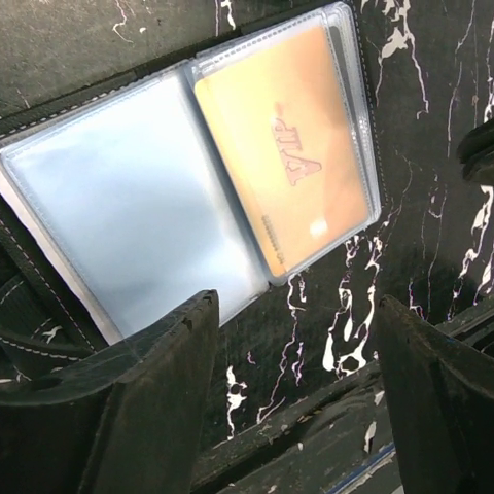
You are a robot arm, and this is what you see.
[request] Project the fingertip-to-orange card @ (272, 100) vector onto the approach axis: how long is it in inches?
[reply] Roughly 2.4 inches.
